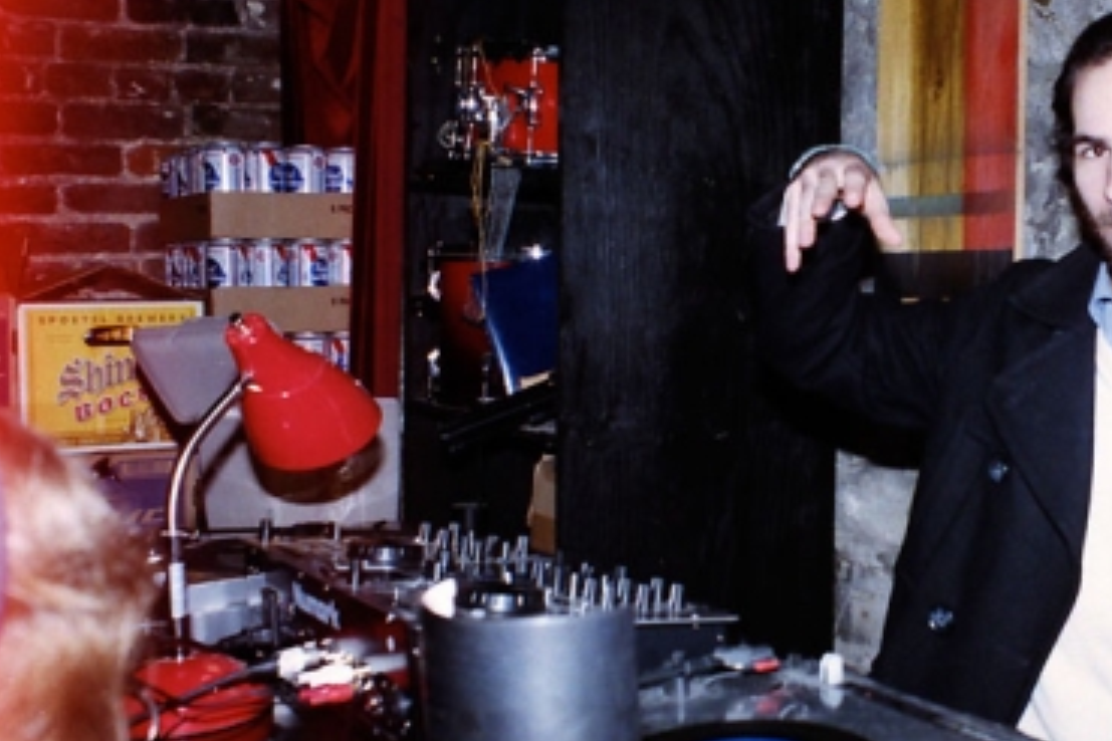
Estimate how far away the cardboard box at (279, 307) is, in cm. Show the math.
Endpoints: (208, 310), (351, 309)
True span ≈ 34.3 cm
Span in the image = √((351 - 208)² + (310 - 309)²) = 143 px
Focal length ≈ 1460 px
Distance from the camera = focal length × true span / span in the image = 1460 × 34.3 / 143 = 350.2 cm
